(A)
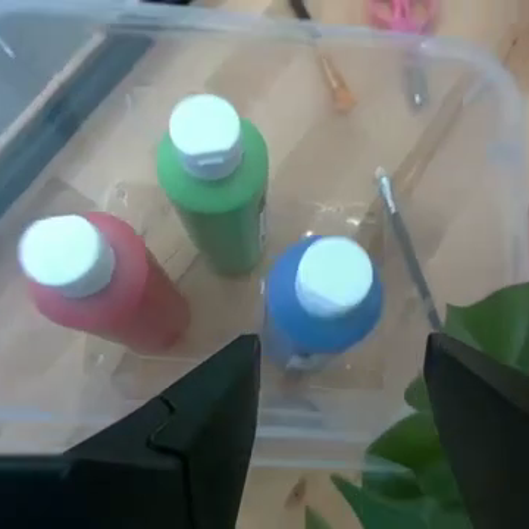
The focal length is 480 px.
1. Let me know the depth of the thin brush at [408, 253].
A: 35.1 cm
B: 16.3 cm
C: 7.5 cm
A
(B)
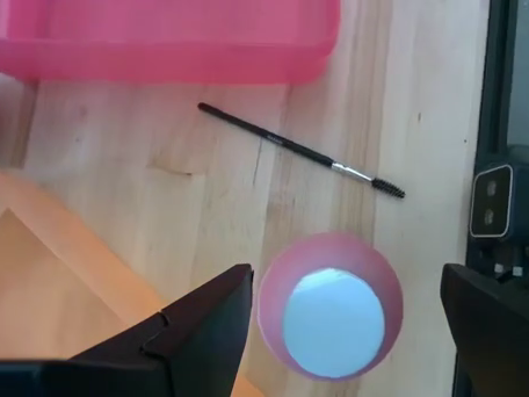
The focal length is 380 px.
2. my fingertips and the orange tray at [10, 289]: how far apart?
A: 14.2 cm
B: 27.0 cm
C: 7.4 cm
B
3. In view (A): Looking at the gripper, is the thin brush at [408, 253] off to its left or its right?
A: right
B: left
A
